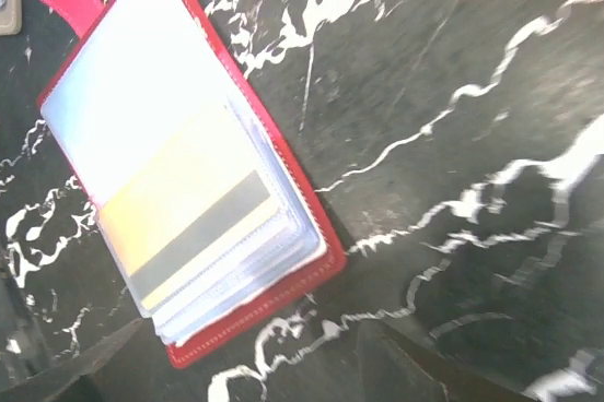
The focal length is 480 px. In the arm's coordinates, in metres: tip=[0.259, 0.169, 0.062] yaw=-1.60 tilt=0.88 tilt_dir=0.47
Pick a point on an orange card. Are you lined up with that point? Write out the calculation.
Orange card: at (175, 219)
Spot straight below the gripper: (316, 300)
Gap right in the picture ≈ -0.059 m
Gap up in the picture ≈ 0.032 m
Picture right, in the arm's axes = (cos(yaw), sin(yaw)) = (cos(-1.60), sin(-1.60)) = (-0.029, -1.000)
Picture up, in the arm's axes = (-sin(yaw), cos(yaw)) = (1.000, -0.029)
Move = gap right × picture right + gap up × picture up = -0.059 × (-0.029, -1.000) + 0.032 × (1.000, -0.029) = (0.034, 0.058) m
Target = tip + move = (0.259, 0.169) + (0.034, 0.058) = (0.293, 0.227) m
Length of the move = √(0.034² + 0.058²) = 0.067 m
Lined up (within 0.02 m)? 0.067 ≥ 0.02, so no
